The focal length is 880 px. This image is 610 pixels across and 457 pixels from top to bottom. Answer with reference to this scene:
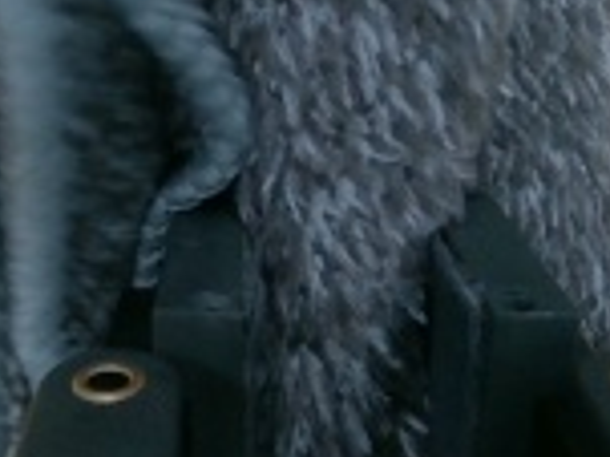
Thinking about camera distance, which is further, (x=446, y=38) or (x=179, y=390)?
(x=446, y=38)

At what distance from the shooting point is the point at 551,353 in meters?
0.07

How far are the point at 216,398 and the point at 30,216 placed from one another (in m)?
0.03

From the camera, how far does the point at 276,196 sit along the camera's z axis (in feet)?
0.29

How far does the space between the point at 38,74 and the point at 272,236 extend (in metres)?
0.03

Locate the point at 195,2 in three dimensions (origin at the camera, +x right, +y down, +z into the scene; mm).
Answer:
(-12, -24, 92)

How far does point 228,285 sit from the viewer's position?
0.08 m

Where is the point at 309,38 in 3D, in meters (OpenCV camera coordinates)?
(0.000, -0.019, 0.087)

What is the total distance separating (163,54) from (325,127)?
0.02 m

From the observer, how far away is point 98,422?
6.4 cm

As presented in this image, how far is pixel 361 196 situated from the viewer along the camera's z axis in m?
0.09

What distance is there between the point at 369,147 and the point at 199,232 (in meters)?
0.02

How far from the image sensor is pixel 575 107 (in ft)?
0.34

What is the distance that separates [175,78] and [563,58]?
45mm

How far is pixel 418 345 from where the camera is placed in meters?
0.09

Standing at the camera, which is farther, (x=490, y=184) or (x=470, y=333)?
(x=490, y=184)

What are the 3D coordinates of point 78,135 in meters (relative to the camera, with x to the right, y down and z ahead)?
(-0.024, -0.010, 0.093)

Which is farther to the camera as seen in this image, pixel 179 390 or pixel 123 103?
pixel 123 103

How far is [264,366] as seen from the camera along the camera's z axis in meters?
0.09

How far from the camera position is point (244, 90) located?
0.294ft
